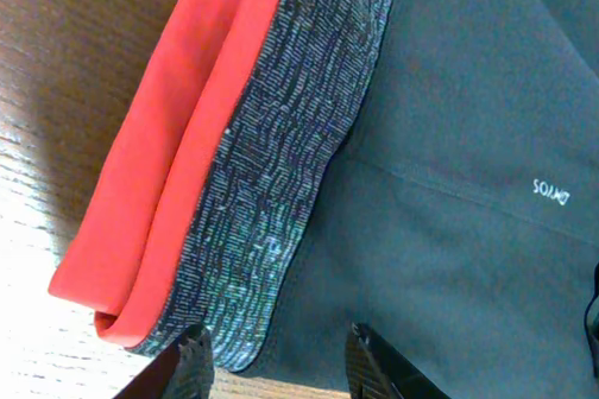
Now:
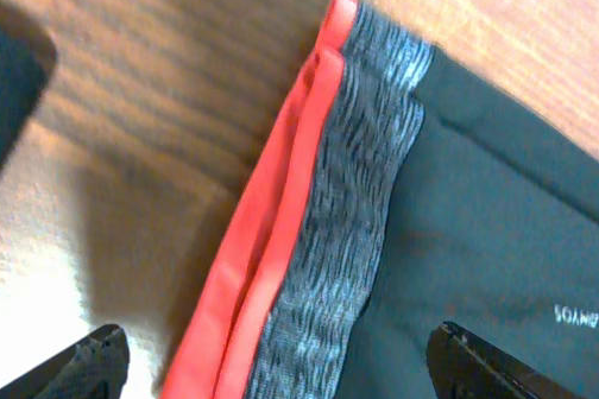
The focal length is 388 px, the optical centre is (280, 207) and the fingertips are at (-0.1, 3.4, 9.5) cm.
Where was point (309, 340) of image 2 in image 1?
[276, 169]
